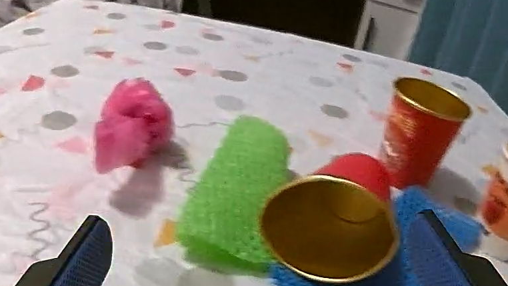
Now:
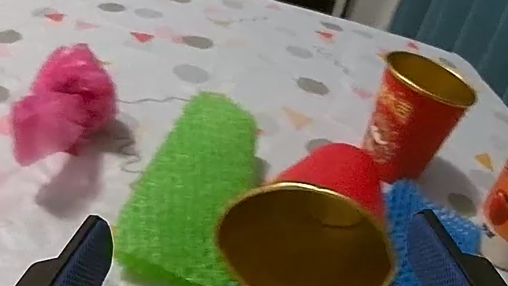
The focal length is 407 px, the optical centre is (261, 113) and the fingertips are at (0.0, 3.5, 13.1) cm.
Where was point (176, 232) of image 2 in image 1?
[228, 221]
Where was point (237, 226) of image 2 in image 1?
[275, 214]
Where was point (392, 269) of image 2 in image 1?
[395, 241]
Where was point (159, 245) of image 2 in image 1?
[216, 230]
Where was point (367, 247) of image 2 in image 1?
[377, 227]
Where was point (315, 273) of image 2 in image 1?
[337, 249]
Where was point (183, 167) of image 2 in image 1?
[231, 172]
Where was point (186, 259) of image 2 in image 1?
[237, 242]
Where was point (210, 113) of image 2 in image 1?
[250, 132]
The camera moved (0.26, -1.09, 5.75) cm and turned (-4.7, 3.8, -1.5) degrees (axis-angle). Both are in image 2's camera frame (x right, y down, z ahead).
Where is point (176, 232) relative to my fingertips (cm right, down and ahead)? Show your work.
Match in image 1: (228, 221)
Lens distortion: small
Without the rotation = (228, 221) rotated by (4.7, -3.8, 1.5) degrees = (199, 185)
Disparity in y = 185 - 232 = -47 px
Pixels from centre = 185 - 113 = 72 px
Depth = (focal length * move down - pixels from centre * move ahead) / disparity = (407 * (-1.09) - 72 * 5.75) / (-47) = (-443.63 - 414) / (-47) = -857.63 / (-47) = 18.2 cm
Right of the camera ≈ -4.0 cm
Down from the camera ≈ 5.6 cm
Offset = (right, down, depth) - fingertips = (-4.0, 5.6, 18.2) - (0.0, 3.5, 13.1) = (-4.0, 2.1, 5.1) cm
Is that point where the fingertips would close? no
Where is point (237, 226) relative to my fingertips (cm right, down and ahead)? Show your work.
Match in image 1: (275, 214)
Lens distortion: small
Without the rotation = (275, 214) rotated by (4.7, -3.8, 1.5) degrees = (246, 179)
Disparity in y = 179 - 226 = -47 px
Pixels from centre = 179 - 113 = 66 px
Depth = (focal length * move down - pixels from centre * move ahead) / disparity = (407 * (-1.09) - 66 * 5.75) / (-47) = (-443.63 - 379.5) / (-47) = -823.13 / (-47) = 17.5 cm
Right of the camera ≈ -1.1 cm
Down from the camera ≈ 5.0 cm
Offset = (right, down, depth) - fingertips = (-1.1, 5.0, 17.5) - (0.0, 3.5, 13.1) = (-1.1, 1.5, 4.4) cm
Is that point where the fingertips would close? no
